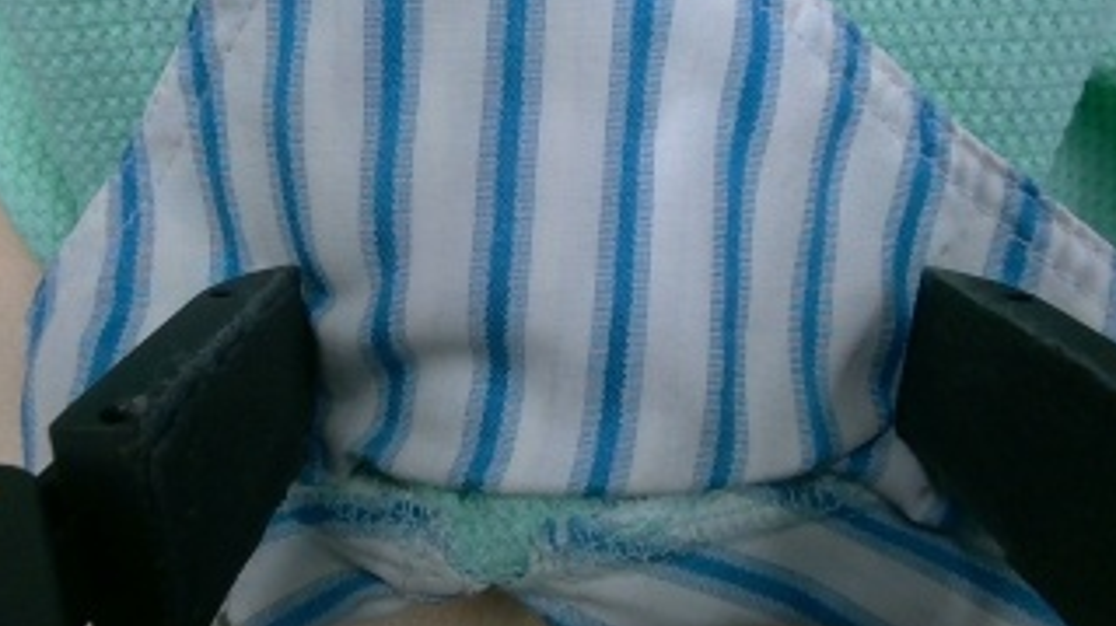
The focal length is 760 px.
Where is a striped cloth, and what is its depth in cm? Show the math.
Location: (519, 110)
Edges: (401, 603), (838, 13)
Size in the image = √((838 - 401)² + (603 - 13)²) = 734 px
Actual size ≈ 8.5 cm
Distance from the camera = focal length · actual size / size in the image = 760 · 8.5 / 734 = 8.8 cm
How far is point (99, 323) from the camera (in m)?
0.091
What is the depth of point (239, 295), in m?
0.080
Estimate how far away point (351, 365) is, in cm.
9.0
